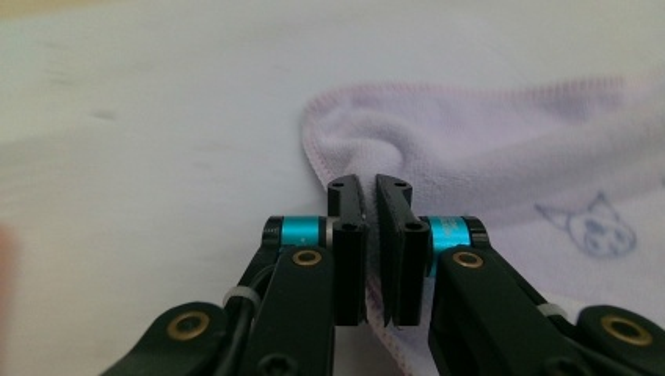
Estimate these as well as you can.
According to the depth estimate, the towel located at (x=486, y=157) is 11.7 cm from the camera.
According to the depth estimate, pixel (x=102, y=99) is 15.2 cm from the camera.
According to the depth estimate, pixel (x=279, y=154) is 13.7 cm from the camera.
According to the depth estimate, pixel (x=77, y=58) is 16.5 cm from the camera.
